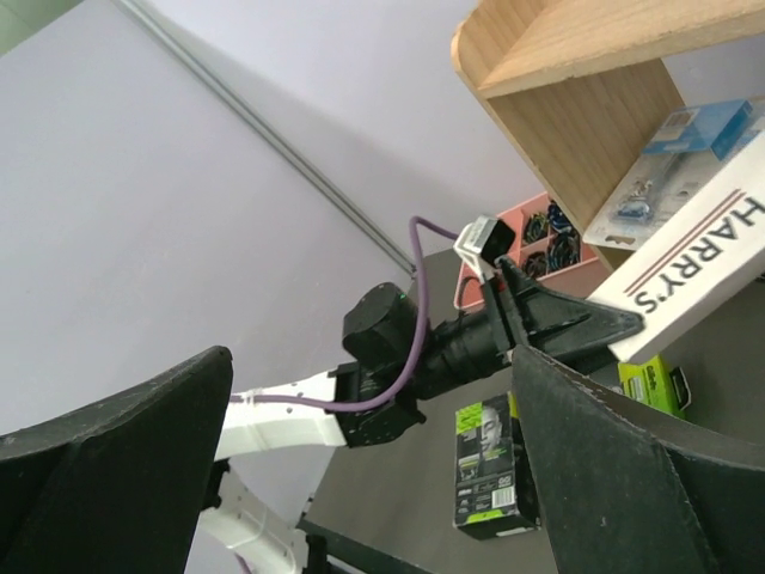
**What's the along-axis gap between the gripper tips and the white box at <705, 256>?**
0.130 m.

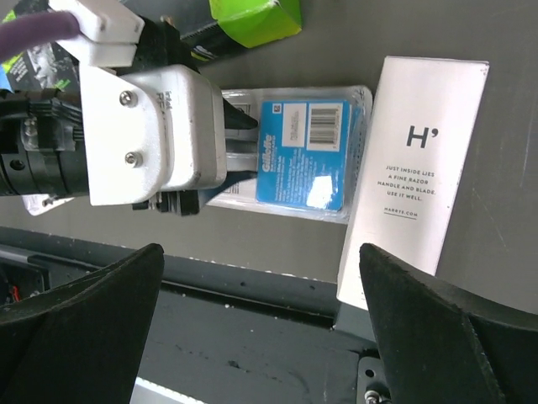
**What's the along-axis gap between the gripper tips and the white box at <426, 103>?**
0.090 m.

